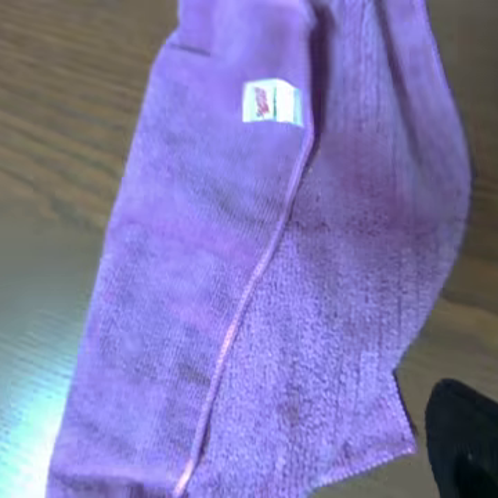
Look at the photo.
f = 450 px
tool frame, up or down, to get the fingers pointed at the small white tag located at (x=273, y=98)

In gripper coordinates, pointing straight at the small white tag located at (x=273, y=98) requires the gripper to move up.

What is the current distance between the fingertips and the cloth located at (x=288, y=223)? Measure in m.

The gap is 0.163 metres.

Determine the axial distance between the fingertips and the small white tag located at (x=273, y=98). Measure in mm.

About 191 millimetres, forward only.

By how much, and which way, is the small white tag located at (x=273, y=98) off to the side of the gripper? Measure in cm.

Roughly 3.6 centimetres right for the small white tag located at (x=273, y=98).

